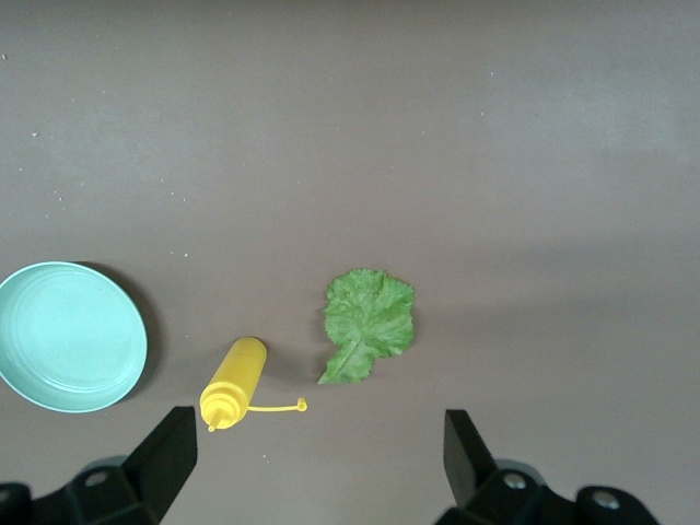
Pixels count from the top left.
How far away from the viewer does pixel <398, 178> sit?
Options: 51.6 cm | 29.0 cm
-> 51.6 cm
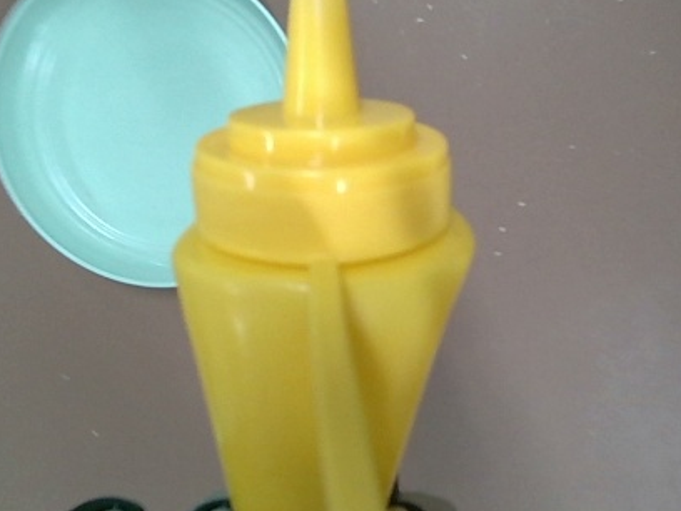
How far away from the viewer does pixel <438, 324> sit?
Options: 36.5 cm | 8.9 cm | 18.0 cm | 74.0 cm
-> 8.9 cm
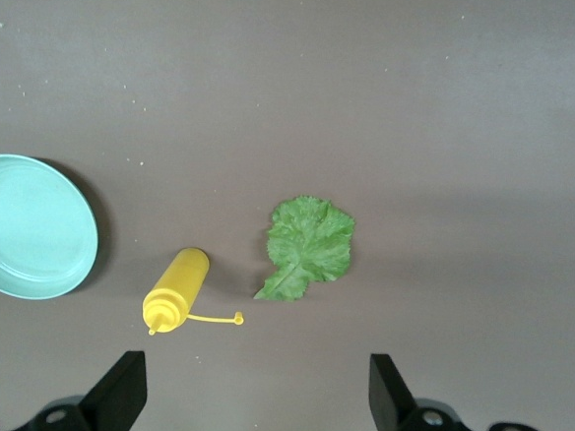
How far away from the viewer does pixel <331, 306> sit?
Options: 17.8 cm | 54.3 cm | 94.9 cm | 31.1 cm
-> 54.3 cm
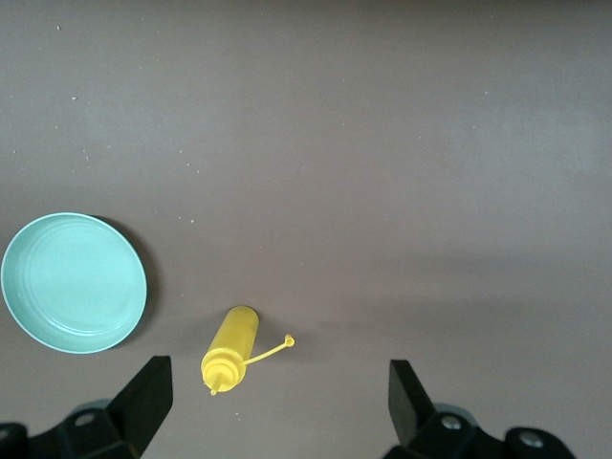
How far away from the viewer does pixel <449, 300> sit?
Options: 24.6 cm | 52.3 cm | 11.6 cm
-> 52.3 cm
